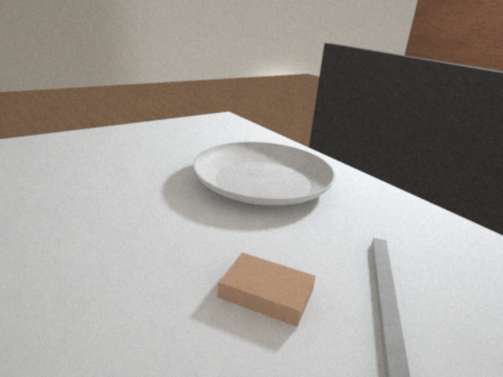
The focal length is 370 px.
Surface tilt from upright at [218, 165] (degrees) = 65°
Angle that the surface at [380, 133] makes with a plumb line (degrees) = 0°
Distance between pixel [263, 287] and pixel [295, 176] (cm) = 25.3 cm
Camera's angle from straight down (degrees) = 64°
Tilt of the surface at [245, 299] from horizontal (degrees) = 90°
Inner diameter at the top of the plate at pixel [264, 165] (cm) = 18.2 cm
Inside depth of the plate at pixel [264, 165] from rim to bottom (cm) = 2.2 cm
